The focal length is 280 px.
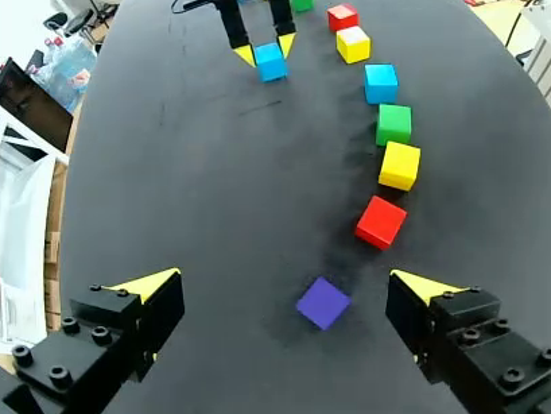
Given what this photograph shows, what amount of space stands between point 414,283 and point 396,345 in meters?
0.151

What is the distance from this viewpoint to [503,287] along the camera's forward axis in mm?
188

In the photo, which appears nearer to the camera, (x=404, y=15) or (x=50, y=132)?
(x=404, y=15)

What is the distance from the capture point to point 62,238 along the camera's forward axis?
1.031 feet

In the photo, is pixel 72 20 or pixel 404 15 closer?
pixel 404 15

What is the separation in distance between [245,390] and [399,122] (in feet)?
0.911

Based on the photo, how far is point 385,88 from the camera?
0.821ft

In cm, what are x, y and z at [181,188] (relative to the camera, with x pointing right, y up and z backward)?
(-10.1, 1.9, -29.3)

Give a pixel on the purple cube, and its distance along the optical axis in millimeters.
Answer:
[322, 301], 202 millimeters

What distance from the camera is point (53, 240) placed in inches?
47.63

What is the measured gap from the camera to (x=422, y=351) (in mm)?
73

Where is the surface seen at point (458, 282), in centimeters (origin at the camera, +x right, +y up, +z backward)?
(15.6, -7.1, -20.3)

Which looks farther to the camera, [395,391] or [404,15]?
[404,15]

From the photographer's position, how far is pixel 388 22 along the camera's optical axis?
309mm

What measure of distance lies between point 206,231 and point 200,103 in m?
0.163

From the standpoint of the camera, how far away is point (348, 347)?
8.33 inches

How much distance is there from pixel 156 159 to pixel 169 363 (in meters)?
0.227

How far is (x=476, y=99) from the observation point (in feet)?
0.809
